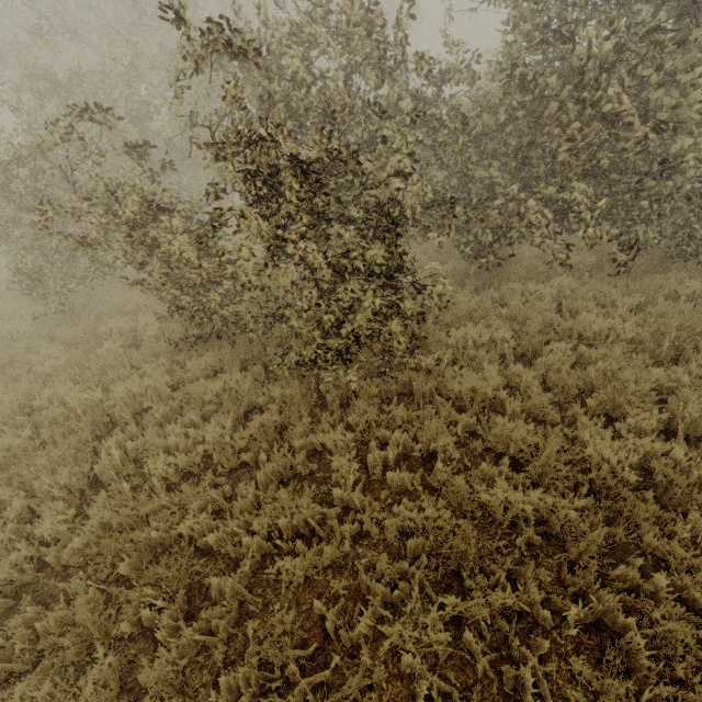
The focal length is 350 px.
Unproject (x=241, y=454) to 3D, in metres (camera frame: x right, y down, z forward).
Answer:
(-1.45, 1.38, 4.67)

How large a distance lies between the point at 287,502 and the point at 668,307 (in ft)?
21.8

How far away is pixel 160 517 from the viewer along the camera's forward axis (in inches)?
159

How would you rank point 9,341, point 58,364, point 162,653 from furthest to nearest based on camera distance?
point 9,341 > point 58,364 > point 162,653

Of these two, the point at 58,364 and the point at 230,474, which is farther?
the point at 58,364

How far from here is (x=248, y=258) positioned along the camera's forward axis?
355 centimetres

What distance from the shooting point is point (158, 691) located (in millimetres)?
3029

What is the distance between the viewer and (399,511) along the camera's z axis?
3.92 metres

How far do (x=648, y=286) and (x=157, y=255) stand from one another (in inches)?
325

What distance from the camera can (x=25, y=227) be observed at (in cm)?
749

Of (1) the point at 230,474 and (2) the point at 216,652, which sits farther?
(1) the point at 230,474

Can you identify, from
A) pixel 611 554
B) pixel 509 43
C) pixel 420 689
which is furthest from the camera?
pixel 509 43

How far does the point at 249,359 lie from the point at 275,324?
2.97ft

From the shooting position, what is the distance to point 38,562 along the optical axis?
405 cm

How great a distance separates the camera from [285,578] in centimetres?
344

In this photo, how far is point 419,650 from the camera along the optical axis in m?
2.95

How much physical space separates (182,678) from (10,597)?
7.68 feet

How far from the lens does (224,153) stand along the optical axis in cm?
359

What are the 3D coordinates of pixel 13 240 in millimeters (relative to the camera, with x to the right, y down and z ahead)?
(-7609, -2487, 7918)

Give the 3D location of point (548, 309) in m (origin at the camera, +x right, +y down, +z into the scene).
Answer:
(3.77, -0.78, 6.69)

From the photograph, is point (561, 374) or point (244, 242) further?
point (561, 374)

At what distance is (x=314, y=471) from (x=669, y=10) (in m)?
8.44

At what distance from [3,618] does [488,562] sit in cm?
495
